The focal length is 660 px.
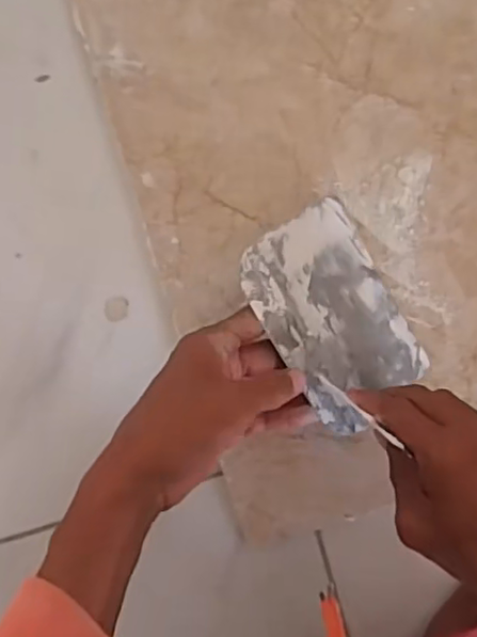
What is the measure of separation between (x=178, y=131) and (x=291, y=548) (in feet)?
1.00

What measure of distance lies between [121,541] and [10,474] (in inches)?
6.57

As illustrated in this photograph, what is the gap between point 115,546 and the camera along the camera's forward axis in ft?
1.13

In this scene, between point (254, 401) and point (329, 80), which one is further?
point (329, 80)

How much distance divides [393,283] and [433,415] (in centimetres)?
12.9

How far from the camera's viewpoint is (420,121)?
447 millimetres

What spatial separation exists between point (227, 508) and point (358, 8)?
363mm

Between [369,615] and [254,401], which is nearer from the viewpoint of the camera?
[254,401]

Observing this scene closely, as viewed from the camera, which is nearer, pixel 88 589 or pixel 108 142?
pixel 88 589

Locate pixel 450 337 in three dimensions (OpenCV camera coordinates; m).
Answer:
(0.152, 0.013, 0.461)

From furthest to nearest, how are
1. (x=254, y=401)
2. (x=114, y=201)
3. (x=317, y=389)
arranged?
(x=114, y=201)
(x=317, y=389)
(x=254, y=401)

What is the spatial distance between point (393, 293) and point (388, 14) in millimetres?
197

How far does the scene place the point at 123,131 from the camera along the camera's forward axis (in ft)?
1.49

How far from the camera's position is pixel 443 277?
0.46 meters

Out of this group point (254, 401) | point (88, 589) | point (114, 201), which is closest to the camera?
point (88, 589)

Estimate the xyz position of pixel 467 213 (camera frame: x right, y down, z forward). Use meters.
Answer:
(0.163, -0.074, 0.451)

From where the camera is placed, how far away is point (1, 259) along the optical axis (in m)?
0.48

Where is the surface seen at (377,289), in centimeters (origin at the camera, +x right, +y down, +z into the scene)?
(9.6, -2.0, 45.0)

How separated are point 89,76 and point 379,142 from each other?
0.672ft

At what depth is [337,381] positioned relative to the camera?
435mm

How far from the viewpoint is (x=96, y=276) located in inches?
18.84

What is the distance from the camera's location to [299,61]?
44.5cm

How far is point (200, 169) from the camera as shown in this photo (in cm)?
45.8
